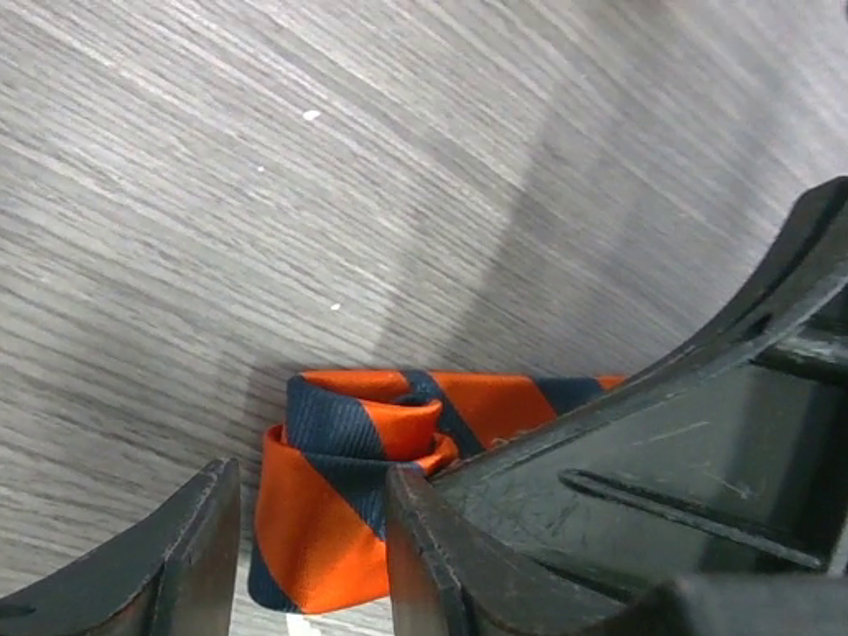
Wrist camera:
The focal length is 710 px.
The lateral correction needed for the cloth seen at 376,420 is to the right.
